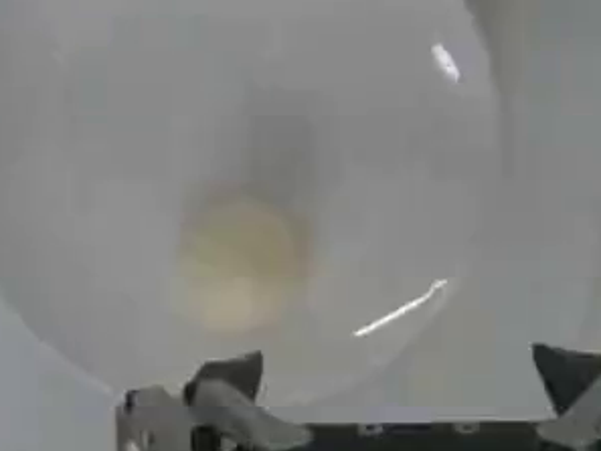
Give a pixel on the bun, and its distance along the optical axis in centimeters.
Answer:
[241,261], 40.1 centimeters

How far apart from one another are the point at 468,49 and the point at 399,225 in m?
0.119

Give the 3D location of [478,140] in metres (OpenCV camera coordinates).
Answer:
(0.116, -0.055, 0.419)

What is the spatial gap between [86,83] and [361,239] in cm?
18.4

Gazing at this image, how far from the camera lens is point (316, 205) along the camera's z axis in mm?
410

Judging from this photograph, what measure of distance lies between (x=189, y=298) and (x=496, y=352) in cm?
22.5

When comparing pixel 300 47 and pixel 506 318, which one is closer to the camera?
pixel 300 47

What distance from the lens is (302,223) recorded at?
1.342 feet

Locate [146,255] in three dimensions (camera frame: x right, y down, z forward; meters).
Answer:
(-0.085, 0.017, 0.385)

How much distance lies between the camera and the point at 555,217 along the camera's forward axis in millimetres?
465

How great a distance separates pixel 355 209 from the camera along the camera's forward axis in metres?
0.417

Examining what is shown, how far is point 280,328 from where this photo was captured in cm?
40.9

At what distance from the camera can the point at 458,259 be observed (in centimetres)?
43.8

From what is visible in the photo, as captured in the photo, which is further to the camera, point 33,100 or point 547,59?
point 547,59

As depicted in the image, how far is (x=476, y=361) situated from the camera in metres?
0.464

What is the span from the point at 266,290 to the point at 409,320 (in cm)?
9.8

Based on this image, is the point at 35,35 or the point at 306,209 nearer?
the point at 35,35

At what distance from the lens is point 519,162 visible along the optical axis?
1.473ft
